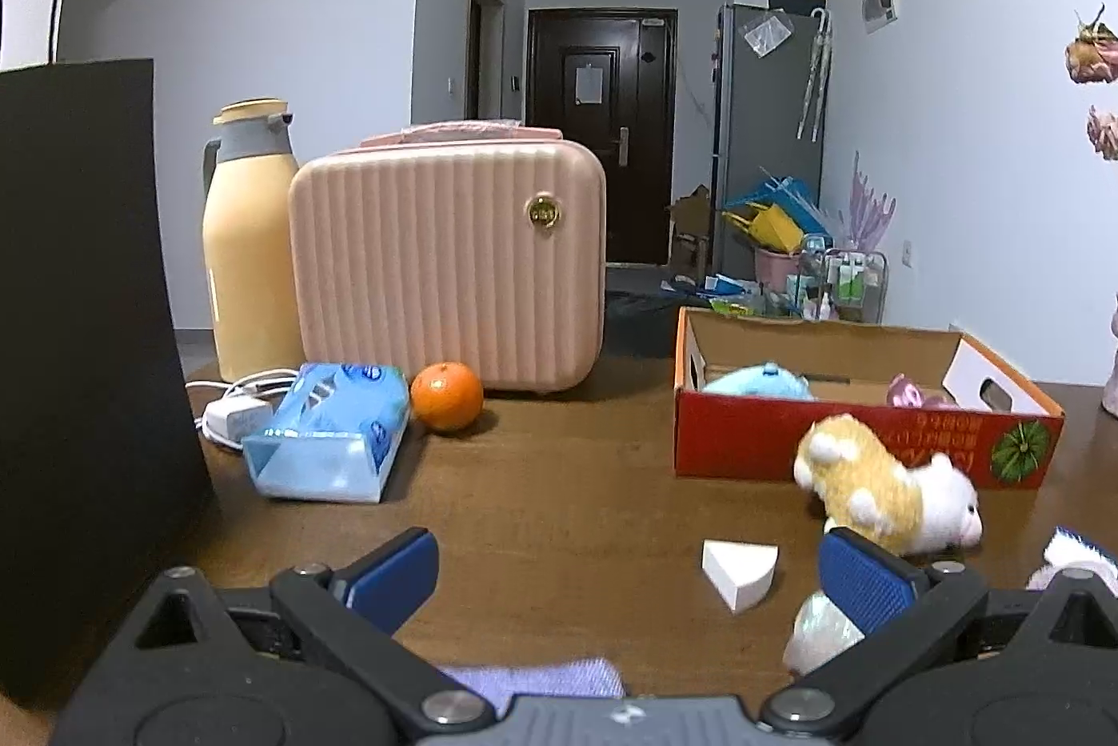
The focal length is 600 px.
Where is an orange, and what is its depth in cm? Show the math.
Position in the image: (444, 391)
Opposite edges: (447, 362), (447, 431)
Size in pixels = 431 - 362 = 69 px
Physical size ~ 5.8 cm
Depth = focal length * physical size / size in pixels = 600 * 5.8 / 69 = 50.4 cm
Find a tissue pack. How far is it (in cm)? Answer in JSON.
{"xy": [329, 445], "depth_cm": 36.8}
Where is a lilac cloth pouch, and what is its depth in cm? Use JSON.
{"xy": [591, 672], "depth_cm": 23.8}
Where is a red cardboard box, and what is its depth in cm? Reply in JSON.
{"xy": [1004, 427], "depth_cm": 39.9}
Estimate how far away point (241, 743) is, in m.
0.044
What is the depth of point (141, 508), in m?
0.295
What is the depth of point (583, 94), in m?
4.323
